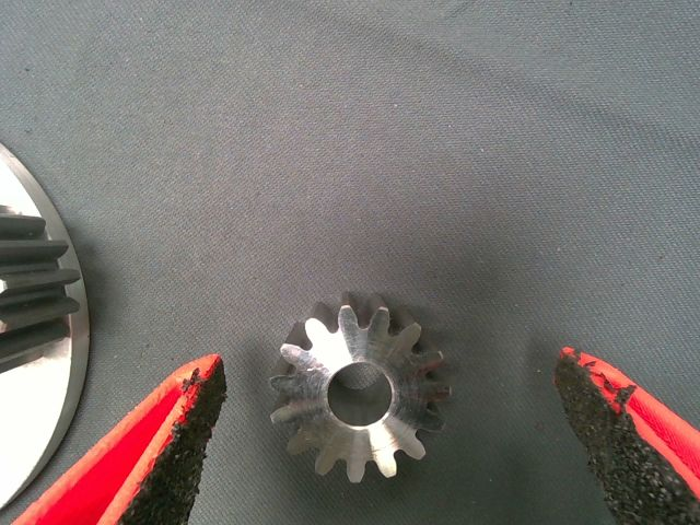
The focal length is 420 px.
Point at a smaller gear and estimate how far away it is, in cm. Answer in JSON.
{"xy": [351, 358], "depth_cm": 9.6}
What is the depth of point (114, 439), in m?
0.067
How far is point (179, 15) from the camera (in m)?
0.114
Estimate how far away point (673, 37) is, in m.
0.117
